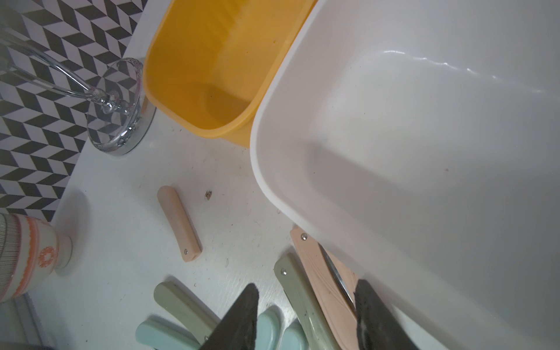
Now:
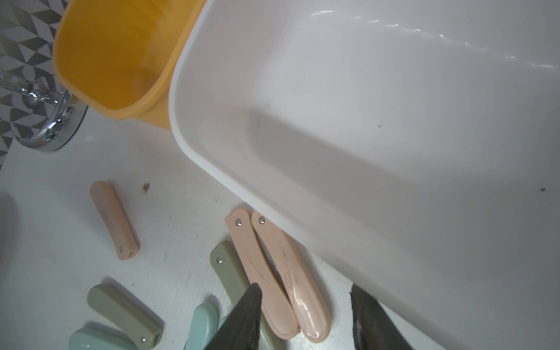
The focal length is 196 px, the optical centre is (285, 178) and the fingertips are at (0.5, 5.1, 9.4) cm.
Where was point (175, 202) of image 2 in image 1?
[237, 211]
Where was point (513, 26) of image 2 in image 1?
out of view
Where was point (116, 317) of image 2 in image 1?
[180, 314]
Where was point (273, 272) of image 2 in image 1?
[341, 290]
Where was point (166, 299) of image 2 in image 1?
[227, 303]
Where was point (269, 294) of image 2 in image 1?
[336, 310]
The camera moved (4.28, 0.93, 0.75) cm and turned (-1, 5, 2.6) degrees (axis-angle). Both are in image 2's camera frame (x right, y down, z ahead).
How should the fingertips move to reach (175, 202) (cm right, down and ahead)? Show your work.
Same point in image 1: (237, 211)
Lens distortion: small
With the camera's turn undone = (237, 211) rotated by (1, -5, -2.6) degrees = (220, 211)
Disparity in x = 220 - 175 = 45 px
Pixels from centre = 220 - 285 = -65 px
Depth = (focal length * move right - pixels from centre * move ahead) / disparity = (196 * 4.28 - (-65) * 0.75) / 45 = (838.88 - (-48.75)) / 45 = 887.63 / 45 = 19.7 cm
Right of the camera ≈ -11.1 cm
Down from the camera ≈ 2.2 cm
From the fingertips = (right, down, depth) - fingertips = (-11.1, 2.2, 19.7) - (0.5, 5.1, 9.4) = (-11.6, -2.9, 10.3) cm
Between the fingers? no
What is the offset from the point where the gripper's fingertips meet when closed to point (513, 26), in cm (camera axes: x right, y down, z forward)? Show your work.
Same point in image 1: out of view, so can't triangulate
Estimated depth ≈ 10.8 cm
Right of the camera ≈ 12.5 cm
Down from the camera ≈ -7.9 cm
From the fingertips = (right, down, depth) - fingertips = (12.5, -7.9, 10.8) - (0.5, 5.1, 9.4) = (12.0, -13.0, 1.4) cm
Between the fingers? no
